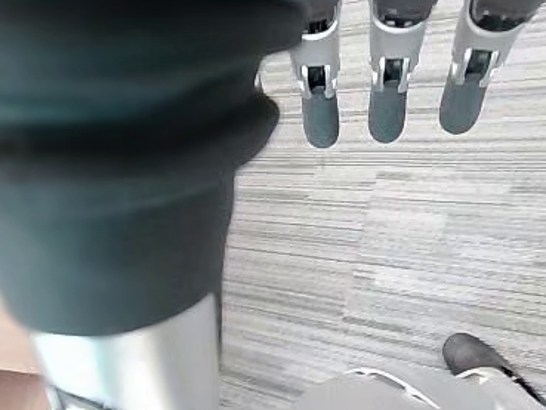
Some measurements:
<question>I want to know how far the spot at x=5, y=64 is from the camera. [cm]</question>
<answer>5.1 centimetres</answer>
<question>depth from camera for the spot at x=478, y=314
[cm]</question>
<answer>59.2 centimetres</answer>
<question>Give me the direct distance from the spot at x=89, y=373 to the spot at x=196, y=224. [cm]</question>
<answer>2.9 centimetres</answer>
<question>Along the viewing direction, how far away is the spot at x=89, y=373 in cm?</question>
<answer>6.9 centimetres</answer>
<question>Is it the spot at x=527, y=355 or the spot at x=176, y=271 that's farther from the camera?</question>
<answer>the spot at x=527, y=355</answer>
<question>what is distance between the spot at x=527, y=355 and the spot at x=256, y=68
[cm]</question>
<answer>60.8 centimetres</answer>
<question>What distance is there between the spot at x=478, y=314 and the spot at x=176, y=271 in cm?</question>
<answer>61.2 centimetres</answer>
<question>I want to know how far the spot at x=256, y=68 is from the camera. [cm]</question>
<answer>6.6 centimetres</answer>
